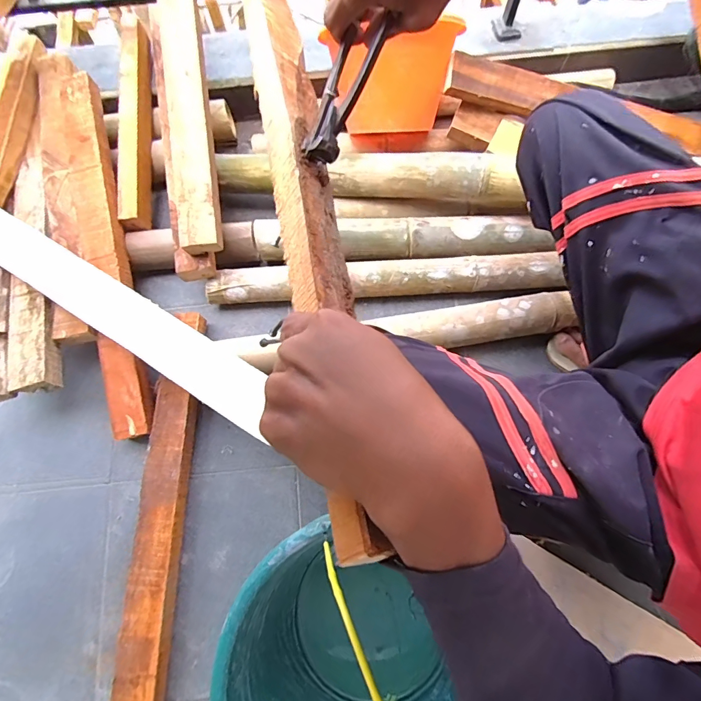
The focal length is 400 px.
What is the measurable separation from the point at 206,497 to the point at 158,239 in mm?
438

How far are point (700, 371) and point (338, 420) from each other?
385mm

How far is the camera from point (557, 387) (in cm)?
35.4

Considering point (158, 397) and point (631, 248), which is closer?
point (631, 248)

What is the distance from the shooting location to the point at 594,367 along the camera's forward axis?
1.442 ft

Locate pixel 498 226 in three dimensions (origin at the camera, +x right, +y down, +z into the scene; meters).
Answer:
(0.247, -0.208, 0.682)

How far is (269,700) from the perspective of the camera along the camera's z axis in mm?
426

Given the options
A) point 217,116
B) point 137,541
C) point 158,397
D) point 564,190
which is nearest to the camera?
point 564,190

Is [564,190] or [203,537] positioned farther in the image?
[203,537]

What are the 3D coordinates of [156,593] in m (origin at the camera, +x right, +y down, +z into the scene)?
(-0.265, 0.332, 0.546)

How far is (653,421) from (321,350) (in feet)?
1.16

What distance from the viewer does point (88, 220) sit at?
0.65 meters

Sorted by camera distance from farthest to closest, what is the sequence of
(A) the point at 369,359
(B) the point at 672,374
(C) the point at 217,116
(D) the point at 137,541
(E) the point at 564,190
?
(C) the point at 217,116 → (D) the point at 137,541 → (E) the point at 564,190 → (B) the point at 672,374 → (A) the point at 369,359

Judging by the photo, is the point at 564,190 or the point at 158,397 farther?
the point at 158,397

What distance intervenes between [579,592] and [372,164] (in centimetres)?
70.3

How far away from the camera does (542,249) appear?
690mm

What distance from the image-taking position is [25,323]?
603 millimetres

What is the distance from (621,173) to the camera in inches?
16.31

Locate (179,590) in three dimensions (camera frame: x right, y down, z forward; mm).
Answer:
(-247, 347, 578)

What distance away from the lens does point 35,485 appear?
2.037ft

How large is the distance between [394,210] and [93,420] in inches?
24.25

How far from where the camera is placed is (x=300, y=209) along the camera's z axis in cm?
28.0

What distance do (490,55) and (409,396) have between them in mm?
890
